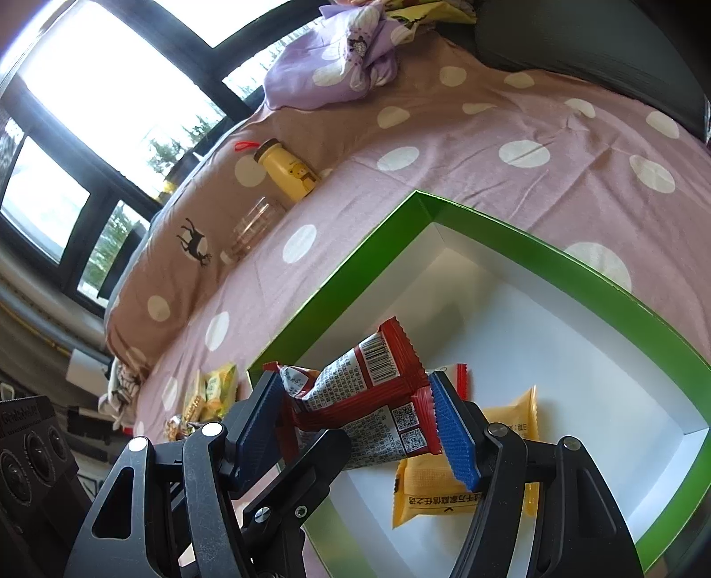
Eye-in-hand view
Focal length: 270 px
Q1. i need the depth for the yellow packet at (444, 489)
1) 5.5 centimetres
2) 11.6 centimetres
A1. 2

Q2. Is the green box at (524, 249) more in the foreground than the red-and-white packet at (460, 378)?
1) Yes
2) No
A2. 1

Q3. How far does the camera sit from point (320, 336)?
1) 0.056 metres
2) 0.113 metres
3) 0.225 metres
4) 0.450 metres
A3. 3

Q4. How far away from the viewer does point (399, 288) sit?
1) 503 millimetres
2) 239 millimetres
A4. 2

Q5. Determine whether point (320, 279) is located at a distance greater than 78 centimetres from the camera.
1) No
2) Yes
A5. 1

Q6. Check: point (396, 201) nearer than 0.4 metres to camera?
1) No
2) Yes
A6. 2

